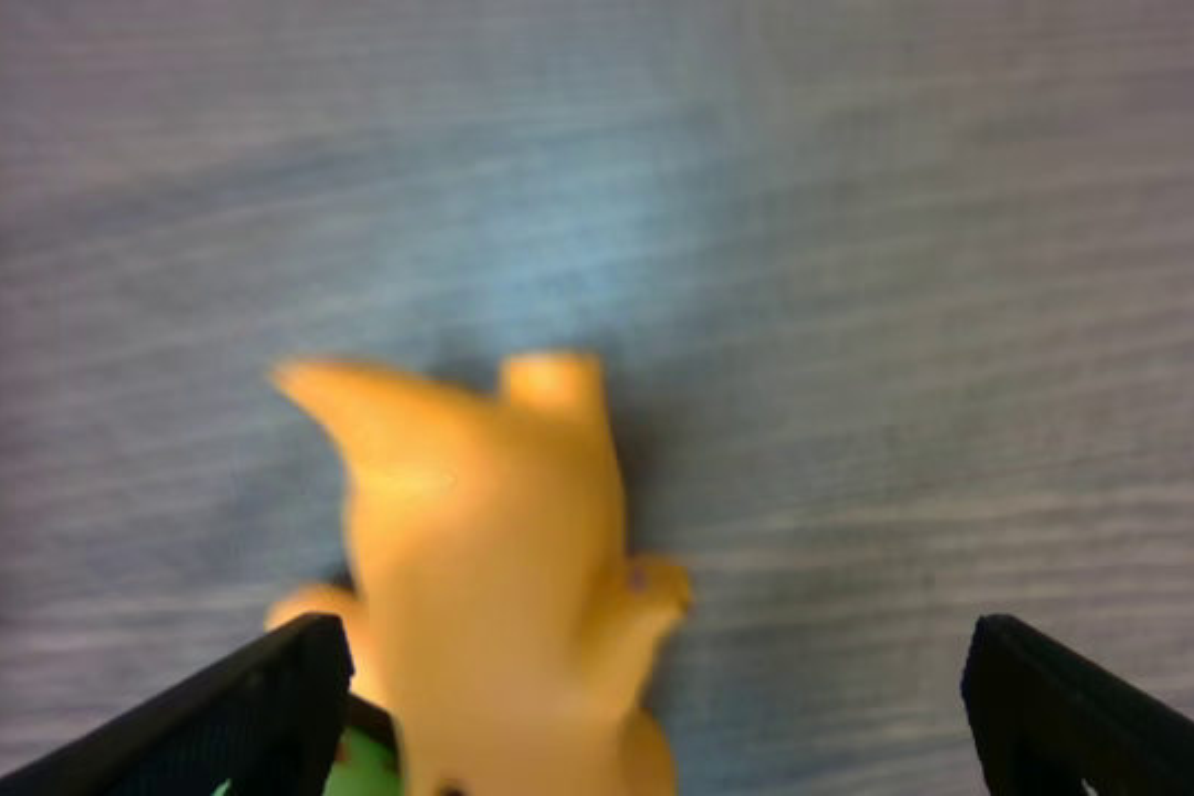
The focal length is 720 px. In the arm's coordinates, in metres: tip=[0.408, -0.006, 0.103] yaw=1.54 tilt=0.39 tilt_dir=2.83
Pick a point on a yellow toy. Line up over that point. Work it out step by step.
Yellow toy: pixel (507, 620)
Spot straight below the gripper: (616, 546)
Error right in the image ≈ -0.022 m
Error up in the image ≈ -0.012 m
Image right, in the arm's axes = (cos(yaw), sin(yaw)) = (cos(1.54), sin(1.54)) = (0.031, 1.000)
Image up, in the arm's axes = (-sin(yaw), cos(yaw)) = (-1.000, 0.031)
Move = error right · image right + error up · image up = -0.022 · (0.031, 1.000) + (-0.012) · (-1.000, 0.031) = (0.011, -0.022) m
Target = tip + move = (0.408, -0.006) + (0.011, -0.022) = (0.419, -0.028) m
Length of the move = √(0.011² + (-0.022)²) = 0.025 m
Lined up before the move (within 0.02 m)? 0.025 ≥ 0.02, so no
